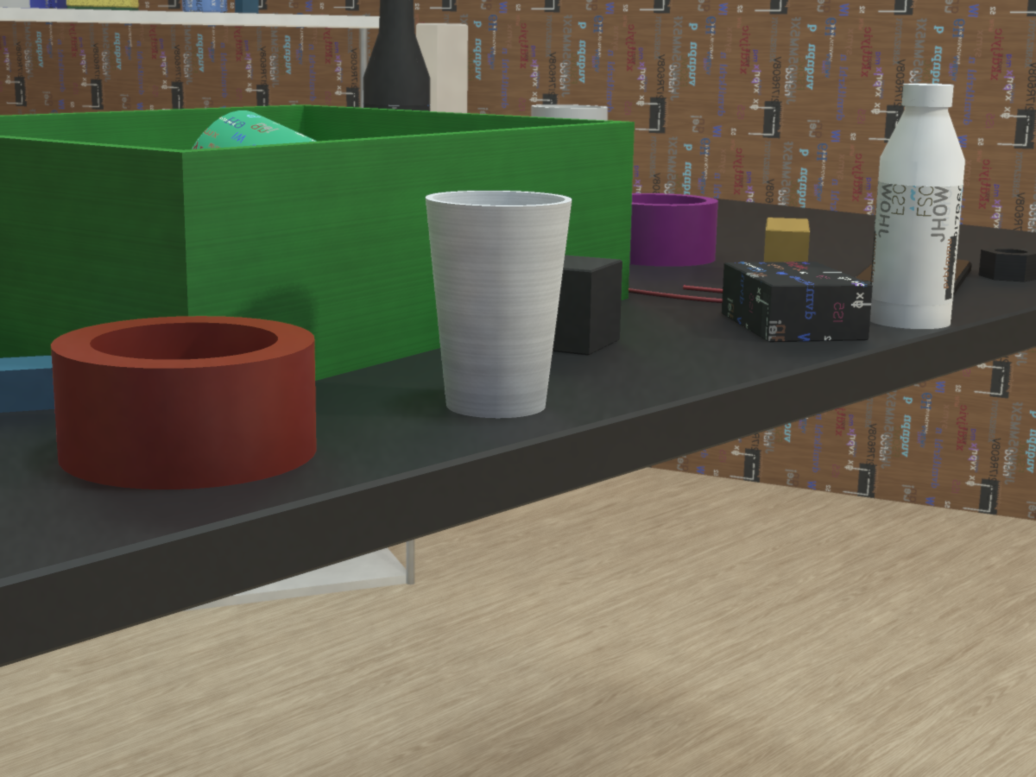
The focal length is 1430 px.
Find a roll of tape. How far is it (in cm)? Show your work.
Pixel: (184, 401)
Edges: (54, 408), (314, 396)
Size in pixels = sqrt((314 - 54)^2 + (408 - 396)^2) = 260 px
Actual size ≈ 10.2 cm
Depth = focal length * actual size / size in pixels = 1430 * 10.2 / 260 = 56.1 cm
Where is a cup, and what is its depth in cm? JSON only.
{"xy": [496, 296], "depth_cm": 64.6}
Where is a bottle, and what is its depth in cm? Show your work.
Pixel: (918, 214)
Edges: (908, 328), (928, 84)
Size in pixels = sqrt((928 - 908)^2 + (328 - 84)^2) = 245 px
Actual size ≈ 15.0 cm
Depth = focal length * actual size / size in pixels = 1430 * 15.0 / 245 = 87.6 cm
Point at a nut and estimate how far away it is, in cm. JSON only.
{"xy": [1007, 264], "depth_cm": 108.8}
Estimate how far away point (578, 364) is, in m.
0.780
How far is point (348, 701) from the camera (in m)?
2.178
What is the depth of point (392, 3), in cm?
125.0
